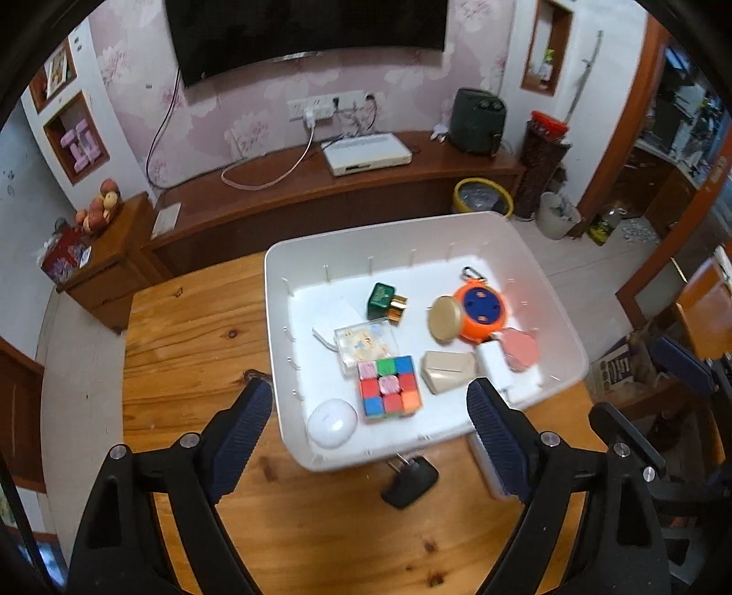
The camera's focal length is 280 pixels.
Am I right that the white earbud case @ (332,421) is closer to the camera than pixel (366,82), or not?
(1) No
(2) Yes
2

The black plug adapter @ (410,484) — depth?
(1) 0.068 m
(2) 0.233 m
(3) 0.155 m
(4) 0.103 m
2

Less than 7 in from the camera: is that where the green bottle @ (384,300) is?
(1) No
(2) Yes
1

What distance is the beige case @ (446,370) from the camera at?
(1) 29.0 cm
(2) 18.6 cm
1

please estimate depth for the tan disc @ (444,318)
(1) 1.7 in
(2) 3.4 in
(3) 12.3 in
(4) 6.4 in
3

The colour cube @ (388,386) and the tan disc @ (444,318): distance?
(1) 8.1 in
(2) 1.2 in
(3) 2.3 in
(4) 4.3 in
4

